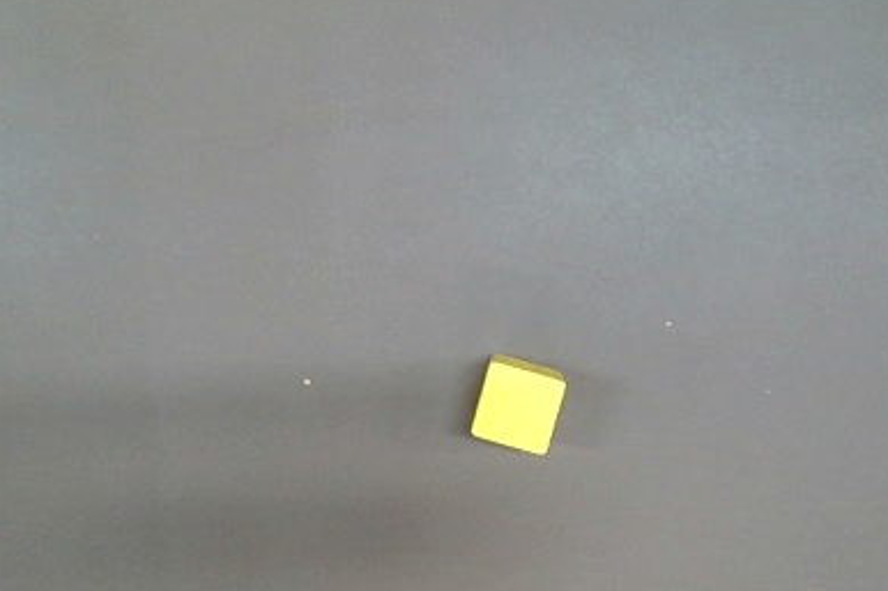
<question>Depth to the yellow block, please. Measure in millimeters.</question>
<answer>The yellow block sits 555 mm from the camera.</answer>
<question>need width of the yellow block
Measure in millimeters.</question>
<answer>The yellow block is approximately 53 mm in width.</answer>
